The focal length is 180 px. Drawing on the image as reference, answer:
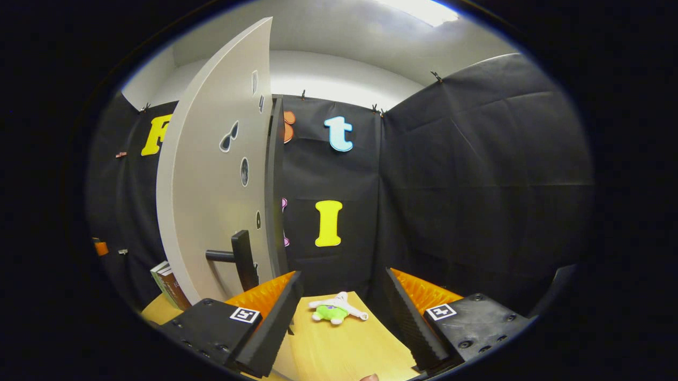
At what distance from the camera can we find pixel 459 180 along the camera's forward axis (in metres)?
0.582

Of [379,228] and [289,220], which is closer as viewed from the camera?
[289,220]

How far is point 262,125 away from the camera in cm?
32.7

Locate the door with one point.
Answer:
(210, 185)

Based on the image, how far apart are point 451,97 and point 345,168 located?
761 mm

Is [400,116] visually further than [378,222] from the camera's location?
No

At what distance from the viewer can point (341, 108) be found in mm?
1040

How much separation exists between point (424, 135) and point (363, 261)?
96.9 centimetres

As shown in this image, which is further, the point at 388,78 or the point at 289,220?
the point at 388,78

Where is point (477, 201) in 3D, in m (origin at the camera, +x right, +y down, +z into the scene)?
(0.527, 0.043, 0.498)

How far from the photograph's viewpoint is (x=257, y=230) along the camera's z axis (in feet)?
0.992

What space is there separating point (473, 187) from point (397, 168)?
50.6 centimetres

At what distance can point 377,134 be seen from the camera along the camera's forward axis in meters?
1.130

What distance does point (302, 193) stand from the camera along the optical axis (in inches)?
36.32

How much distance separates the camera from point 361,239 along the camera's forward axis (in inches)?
42.19

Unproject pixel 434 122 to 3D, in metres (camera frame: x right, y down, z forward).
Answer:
(0.465, -0.385, 0.691)

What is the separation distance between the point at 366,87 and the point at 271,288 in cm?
146.9

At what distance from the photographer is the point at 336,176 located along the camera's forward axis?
101.3cm
